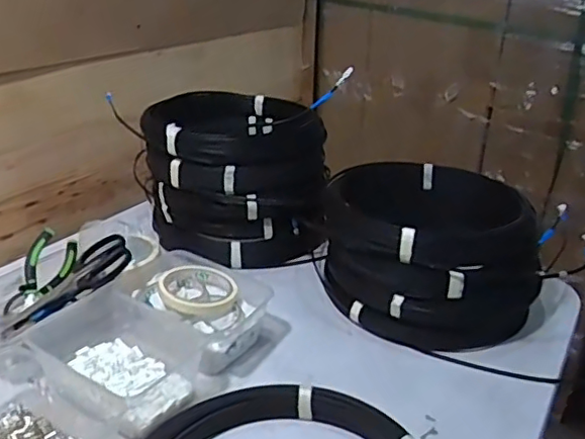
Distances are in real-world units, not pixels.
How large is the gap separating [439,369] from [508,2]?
0.92m

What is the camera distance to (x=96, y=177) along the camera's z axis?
1.15 meters

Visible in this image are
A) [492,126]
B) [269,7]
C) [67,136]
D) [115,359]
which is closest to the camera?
[115,359]

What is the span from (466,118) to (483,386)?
36.40 inches

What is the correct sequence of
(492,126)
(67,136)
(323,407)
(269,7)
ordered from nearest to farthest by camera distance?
(323,407)
(67,136)
(492,126)
(269,7)

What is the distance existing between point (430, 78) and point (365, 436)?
41.57 inches

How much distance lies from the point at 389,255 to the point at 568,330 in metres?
0.28

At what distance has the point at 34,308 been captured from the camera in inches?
28.60

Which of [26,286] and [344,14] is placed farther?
[344,14]

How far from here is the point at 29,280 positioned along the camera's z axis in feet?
2.45

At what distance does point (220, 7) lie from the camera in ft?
5.28

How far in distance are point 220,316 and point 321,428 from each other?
0.590 feet

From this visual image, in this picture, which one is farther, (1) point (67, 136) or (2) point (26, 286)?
(1) point (67, 136)

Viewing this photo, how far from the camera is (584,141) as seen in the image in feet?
4.47

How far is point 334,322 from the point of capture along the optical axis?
77.6cm

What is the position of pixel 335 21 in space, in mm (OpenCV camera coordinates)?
(115, -520, 1559)

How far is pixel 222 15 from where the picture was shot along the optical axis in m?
1.62

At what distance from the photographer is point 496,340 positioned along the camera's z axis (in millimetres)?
723

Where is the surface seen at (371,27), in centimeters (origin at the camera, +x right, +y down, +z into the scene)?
(20.1, -48.9, 150.6)

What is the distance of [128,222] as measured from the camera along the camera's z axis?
0.85 meters

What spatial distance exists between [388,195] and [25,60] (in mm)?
619

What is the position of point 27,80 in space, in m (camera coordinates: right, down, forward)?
(-0.428, -0.225, 0.980)

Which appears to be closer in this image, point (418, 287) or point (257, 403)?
point (257, 403)
